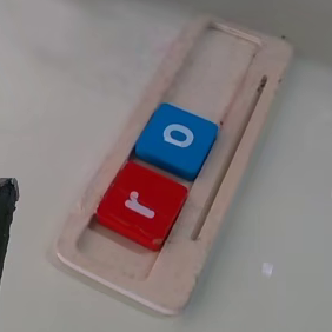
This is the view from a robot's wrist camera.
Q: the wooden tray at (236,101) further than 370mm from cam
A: No
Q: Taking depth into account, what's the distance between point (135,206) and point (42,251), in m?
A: Roughly 0.043m
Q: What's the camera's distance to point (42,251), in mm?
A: Roughly 188mm
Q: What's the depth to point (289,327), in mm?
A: Roughly 187mm
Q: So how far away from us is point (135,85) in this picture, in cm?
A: Roughly 24.0cm
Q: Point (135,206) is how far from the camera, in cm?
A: Roughly 19.6cm
